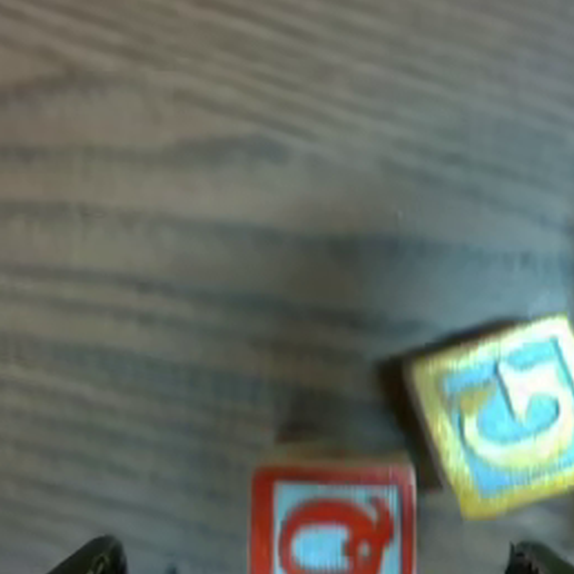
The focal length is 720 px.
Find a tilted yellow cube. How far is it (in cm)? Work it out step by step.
Pixel: (508, 417)
Edges: (483, 335), (539, 499)
Size in pixels = √((539 − 483)² + (499 − 335)²) = 173 px
Physical size ≈ 3.0 cm
Distance from the camera = focal length × physical size ÷ size in pixels = 720 × 3.0 ÷ 173 = 12.5 cm
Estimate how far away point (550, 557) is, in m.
0.084
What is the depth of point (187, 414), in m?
0.160
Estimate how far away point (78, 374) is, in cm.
16.3
